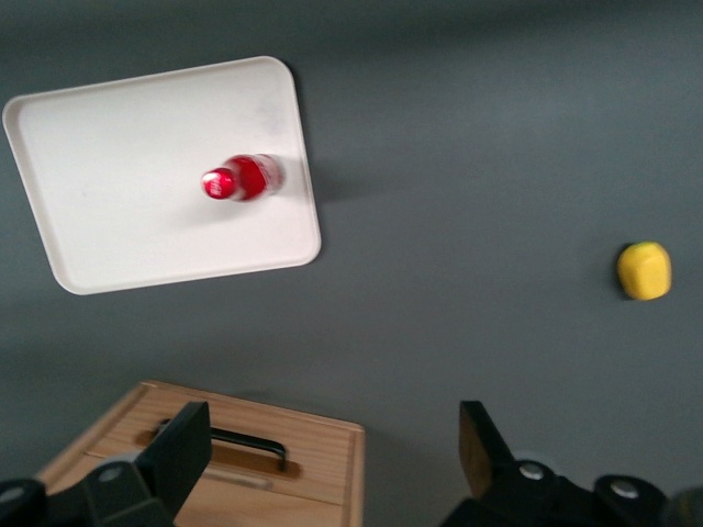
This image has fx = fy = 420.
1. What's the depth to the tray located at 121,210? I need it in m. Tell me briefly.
0.567 meters, roughly.
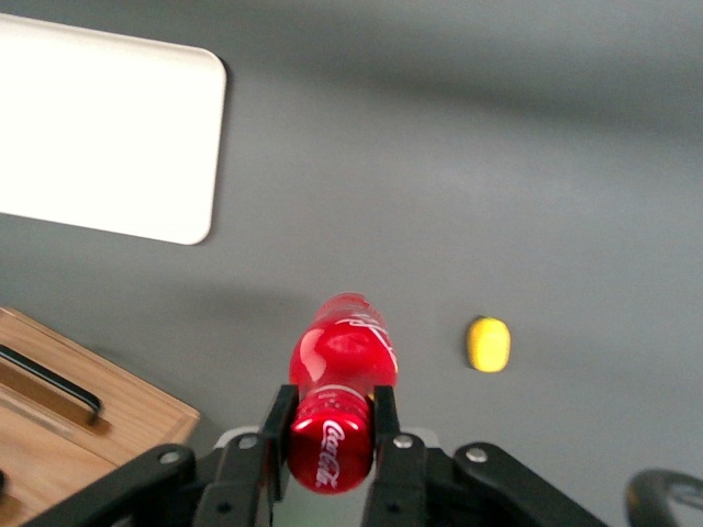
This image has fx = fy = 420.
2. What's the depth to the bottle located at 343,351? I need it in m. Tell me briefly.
0.176 meters, roughly.
